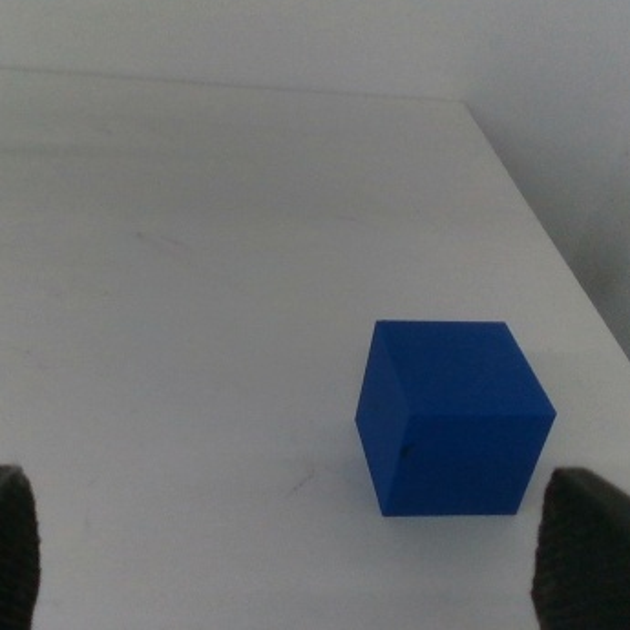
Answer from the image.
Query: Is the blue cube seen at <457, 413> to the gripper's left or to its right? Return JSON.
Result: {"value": "right"}
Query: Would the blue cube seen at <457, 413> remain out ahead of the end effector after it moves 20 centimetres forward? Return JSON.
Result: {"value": false}
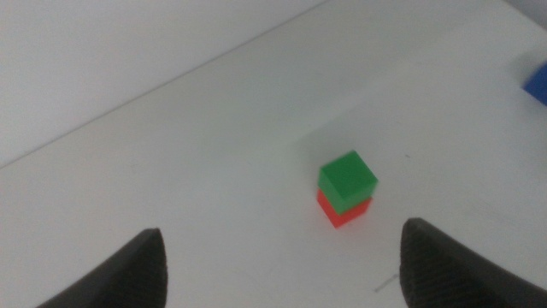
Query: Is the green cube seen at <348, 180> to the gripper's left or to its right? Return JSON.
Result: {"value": "right"}
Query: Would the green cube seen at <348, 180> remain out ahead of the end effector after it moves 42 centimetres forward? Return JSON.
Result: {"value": false}
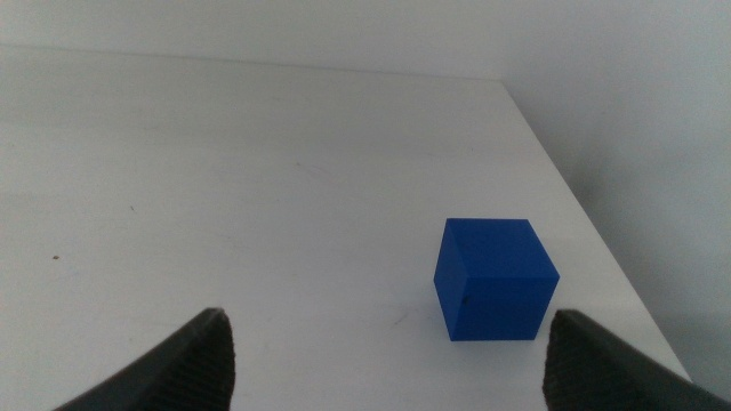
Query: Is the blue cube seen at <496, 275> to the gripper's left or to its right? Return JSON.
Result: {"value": "right"}
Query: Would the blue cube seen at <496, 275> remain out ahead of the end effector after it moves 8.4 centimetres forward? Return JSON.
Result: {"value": true}
